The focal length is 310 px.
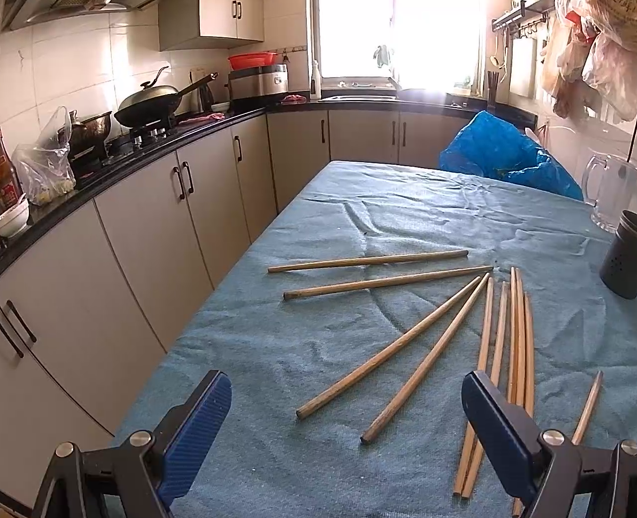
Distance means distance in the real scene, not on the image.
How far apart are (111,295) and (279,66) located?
4.633 ft

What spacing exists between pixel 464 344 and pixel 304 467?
0.545 feet

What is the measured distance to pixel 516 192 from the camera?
52.7cm

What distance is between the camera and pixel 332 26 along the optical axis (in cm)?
170.6

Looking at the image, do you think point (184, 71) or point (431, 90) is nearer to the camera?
point (431, 90)

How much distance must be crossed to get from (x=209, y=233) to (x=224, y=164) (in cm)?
31.6

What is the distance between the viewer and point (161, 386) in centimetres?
21.3

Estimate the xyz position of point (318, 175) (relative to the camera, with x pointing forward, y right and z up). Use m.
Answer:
(0.596, -0.002, 0.166)

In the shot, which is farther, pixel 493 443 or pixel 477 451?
pixel 477 451

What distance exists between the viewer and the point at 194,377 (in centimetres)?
22.0

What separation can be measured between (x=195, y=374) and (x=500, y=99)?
211.8 cm

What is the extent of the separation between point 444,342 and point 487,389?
0.156 m

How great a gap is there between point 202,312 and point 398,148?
1.443 metres

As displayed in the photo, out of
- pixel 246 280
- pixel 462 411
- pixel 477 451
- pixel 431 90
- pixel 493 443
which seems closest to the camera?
pixel 493 443

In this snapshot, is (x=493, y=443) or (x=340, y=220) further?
(x=340, y=220)

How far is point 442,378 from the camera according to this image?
0.682 feet

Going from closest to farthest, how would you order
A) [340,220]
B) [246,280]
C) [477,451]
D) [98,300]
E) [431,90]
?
[477,451] < [246,280] < [340,220] < [98,300] < [431,90]

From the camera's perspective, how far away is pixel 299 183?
5.792 feet

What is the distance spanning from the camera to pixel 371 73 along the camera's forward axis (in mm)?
1841

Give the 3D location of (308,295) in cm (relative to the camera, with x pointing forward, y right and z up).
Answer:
(29.7, -1.0, -3.6)

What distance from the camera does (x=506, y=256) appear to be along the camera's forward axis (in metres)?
0.340

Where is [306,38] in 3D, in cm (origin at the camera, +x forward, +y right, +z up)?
(170.8, -12.2, 152.5)

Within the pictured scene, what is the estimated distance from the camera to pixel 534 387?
183 mm
